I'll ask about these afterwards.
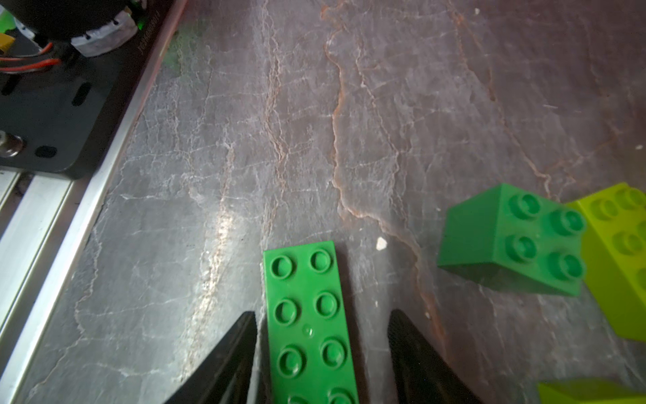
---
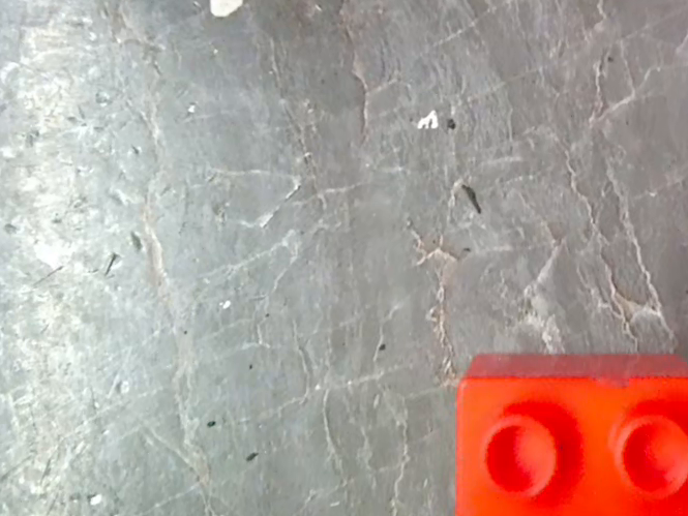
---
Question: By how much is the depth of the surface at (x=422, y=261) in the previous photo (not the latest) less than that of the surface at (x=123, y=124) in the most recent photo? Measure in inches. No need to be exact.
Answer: 3

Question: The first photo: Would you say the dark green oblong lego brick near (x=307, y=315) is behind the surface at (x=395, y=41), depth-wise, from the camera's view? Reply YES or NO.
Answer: NO.

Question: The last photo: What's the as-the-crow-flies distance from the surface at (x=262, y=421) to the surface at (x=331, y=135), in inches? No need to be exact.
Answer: 3

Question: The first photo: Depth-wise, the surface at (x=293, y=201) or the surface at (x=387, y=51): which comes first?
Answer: surface at (x=293, y=201)

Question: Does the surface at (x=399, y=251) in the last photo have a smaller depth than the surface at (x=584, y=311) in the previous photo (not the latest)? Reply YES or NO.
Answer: NO.

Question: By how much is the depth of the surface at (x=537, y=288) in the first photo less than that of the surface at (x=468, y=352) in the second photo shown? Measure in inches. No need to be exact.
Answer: 4

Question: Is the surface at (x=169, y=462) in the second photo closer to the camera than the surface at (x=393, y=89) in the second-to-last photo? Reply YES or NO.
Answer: NO.

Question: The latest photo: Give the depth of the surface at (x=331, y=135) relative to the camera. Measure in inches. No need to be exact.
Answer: 7

